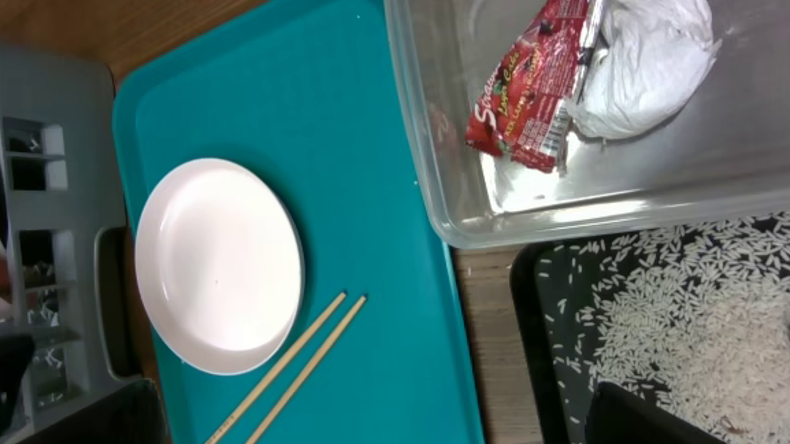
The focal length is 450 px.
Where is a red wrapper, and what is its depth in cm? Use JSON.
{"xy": [518, 125], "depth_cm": 27.2}
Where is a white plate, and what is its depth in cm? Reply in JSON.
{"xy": [219, 262], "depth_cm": 40.4}
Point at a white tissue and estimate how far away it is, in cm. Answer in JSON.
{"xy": [652, 71], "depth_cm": 22.3}
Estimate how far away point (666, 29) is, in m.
0.218
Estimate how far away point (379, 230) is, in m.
0.339
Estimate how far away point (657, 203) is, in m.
0.246
